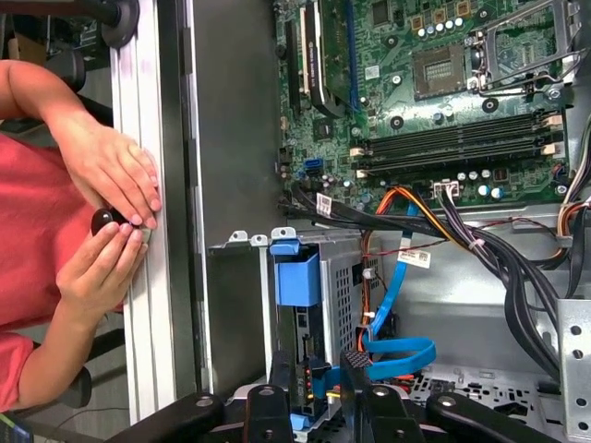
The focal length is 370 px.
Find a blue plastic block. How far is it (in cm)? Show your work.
Position in the image: (296, 277)
Opposite edges: (275, 280), (319, 280)
Apparent span = 319 - 275 = 44 px
True span ≈ 2.7 cm
Depth = focal length * true span / apparent span = 370 * 2.7 / 44 = 22.7 cm
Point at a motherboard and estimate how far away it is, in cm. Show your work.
Position in the image: (423, 96)
Opposite edges: (281, 105), (567, 105)
Apparent span = 567 - 281 = 286 px
True span ≈ 25.0 cm
Depth = focal length * true span / apparent span = 370 * 25.0 / 286 = 32.3 cm
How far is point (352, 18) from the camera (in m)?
0.347
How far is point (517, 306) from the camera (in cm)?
20.7
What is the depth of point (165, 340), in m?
0.500
